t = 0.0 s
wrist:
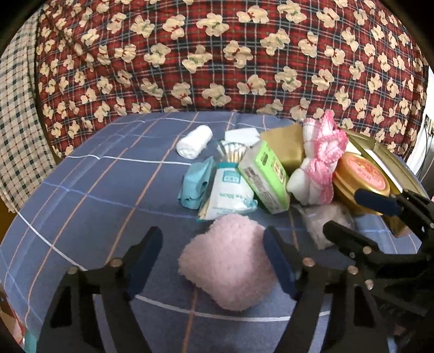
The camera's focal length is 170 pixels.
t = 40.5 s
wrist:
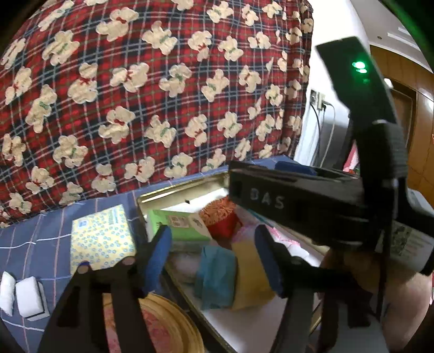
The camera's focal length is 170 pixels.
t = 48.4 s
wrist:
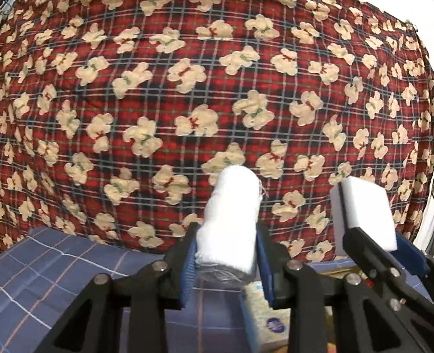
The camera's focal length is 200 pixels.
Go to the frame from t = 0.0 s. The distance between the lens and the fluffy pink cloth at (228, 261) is 4.0 inches.
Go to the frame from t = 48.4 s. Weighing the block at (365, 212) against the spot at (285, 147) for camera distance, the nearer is the block at (365, 212).
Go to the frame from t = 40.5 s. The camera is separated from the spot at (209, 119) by 15.1 inches.
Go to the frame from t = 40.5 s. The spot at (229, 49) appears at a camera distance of 12.0 inches.
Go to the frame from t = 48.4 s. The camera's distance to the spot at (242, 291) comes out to 11.1 inches.
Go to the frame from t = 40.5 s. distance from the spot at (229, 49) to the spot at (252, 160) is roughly 13.7 inches
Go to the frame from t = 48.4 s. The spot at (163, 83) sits 12.8 inches from the camera.
